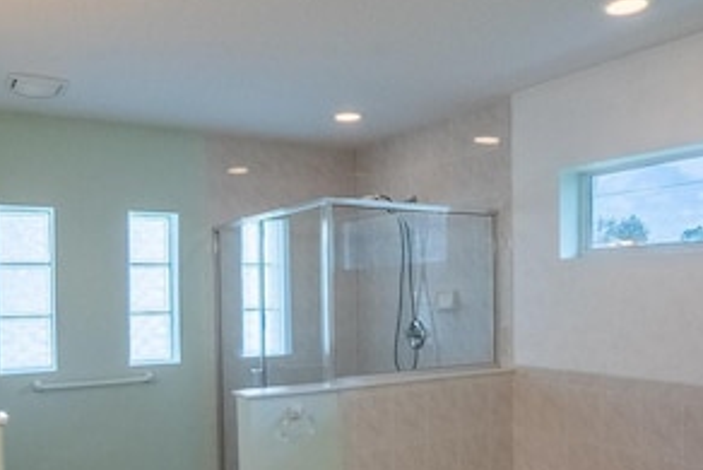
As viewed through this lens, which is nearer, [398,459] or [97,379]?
[398,459]

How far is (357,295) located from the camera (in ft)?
12.2

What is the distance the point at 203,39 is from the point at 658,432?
2.45 m

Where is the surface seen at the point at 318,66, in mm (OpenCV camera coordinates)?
(-135, -722, 3068)

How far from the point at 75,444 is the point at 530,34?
319 cm

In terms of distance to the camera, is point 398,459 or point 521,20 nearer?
point 521,20

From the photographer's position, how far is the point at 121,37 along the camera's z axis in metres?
2.72

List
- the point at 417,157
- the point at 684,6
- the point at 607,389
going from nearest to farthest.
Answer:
the point at 684,6, the point at 607,389, the point at 417,157

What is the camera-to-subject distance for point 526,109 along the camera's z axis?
11.4 feet

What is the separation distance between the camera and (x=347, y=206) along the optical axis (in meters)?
3.48

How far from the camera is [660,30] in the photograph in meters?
2.68

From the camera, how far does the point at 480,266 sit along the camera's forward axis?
366 centimetres

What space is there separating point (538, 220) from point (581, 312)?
0.52m

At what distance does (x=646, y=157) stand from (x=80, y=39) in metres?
2.36

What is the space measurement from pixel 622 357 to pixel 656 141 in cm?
94

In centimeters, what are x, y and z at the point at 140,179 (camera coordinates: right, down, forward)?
(-124, -31, 412)

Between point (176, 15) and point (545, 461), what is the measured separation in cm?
256

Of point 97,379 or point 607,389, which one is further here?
point 97,379

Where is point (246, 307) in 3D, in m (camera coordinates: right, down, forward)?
(-0.62, 0.45, 4.04)

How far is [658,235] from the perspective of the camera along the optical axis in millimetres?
2932

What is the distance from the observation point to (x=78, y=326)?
12.7 feet

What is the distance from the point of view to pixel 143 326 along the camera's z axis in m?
4.09

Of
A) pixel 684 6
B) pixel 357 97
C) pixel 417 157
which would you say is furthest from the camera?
pixel 417 157
